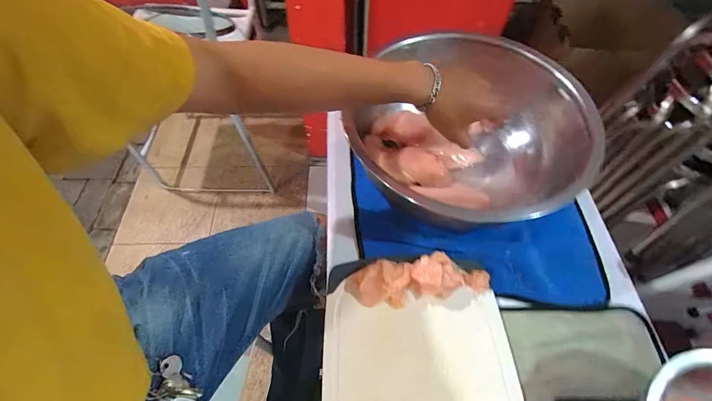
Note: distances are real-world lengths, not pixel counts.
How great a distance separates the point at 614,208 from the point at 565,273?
1.319 ft

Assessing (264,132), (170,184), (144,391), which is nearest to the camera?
(144,391)

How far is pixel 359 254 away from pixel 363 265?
0.137 feet

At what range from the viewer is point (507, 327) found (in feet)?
1.482

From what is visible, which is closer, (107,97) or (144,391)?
(107,97)

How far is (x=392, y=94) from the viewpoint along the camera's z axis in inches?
15.41

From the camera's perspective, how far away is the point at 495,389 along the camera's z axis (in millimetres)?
406

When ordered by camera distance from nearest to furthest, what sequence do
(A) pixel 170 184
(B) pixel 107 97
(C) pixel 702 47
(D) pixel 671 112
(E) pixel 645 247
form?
1. (B) pixel 107 97
2. (C) pixel 702 47
3. (D) pixel 671 112
4. (E) pixel 645 247
5. (A) pixel 170 184

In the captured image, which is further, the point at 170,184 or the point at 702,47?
the point at 170,184

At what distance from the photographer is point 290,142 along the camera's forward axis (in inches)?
50.04

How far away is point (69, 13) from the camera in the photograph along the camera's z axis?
0.217m

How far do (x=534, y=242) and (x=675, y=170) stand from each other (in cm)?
41.3

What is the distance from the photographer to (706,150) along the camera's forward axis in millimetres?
617

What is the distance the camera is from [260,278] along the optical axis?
49.3 cm

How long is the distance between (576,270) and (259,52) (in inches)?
20.26

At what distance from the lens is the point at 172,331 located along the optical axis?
0.420 meters

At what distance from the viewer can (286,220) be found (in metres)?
0.570

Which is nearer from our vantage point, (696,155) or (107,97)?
(107,97)

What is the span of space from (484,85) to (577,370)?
37.0 cm

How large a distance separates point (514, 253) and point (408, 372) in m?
0.232

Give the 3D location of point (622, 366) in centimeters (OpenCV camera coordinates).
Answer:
(33.3, 20.7, 42.5)

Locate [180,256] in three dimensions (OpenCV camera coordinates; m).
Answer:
(-0.246, 0.078, 0.477)

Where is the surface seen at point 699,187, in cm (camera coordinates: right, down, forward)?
(68.0, -2.5, 67.1)
